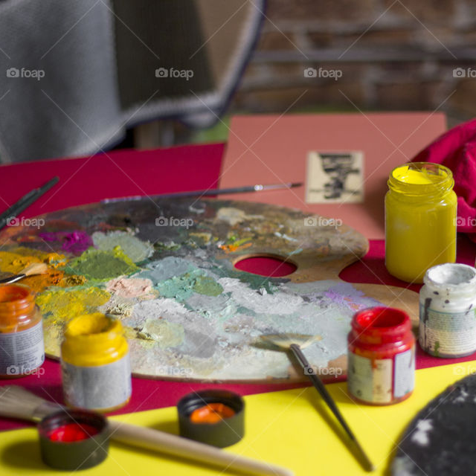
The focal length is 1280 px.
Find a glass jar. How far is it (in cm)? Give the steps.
Position in the image: (419, 220)
Edge pixels: (412, 281), (425, 162)
Size in pixels = sqrt((425 - 412)^2 + (281 - 162)^2) = 120 px
Actual size: about 9.3 cm
Depth = focal length * actual size / size in pixels = 1280 * 9.3 / 120 = 99.2 cm
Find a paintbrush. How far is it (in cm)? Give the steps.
Position in the image: (210, 192)
Edge pixels: (103, 201), (302, 184)
Size in pixels = sqrt((302 - 103)^2 + (201 - 184)^2) = 200 px
Actual size: about 18.1 cm
Depth = focal length * actual size / size in pixels = 1280 * 18.1 / 200 = 115.8 cm
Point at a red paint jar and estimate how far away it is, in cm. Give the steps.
Position in the image: (381, 356)
Edge pixels: (380, 404), (381, 307)
Size in pixels = sqrt((381 - 380)^2 + (404 - 307)^2) = 97 px
Actual size: about 6.4 cm
Depth = focal length * actual size / size in pixels = 1280 * 6.4 / 97 = 84.5 cm
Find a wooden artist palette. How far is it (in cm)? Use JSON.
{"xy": [191, 282], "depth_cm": 98.2}
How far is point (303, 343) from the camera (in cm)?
90.2
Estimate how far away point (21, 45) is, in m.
1.349
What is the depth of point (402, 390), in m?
0.850
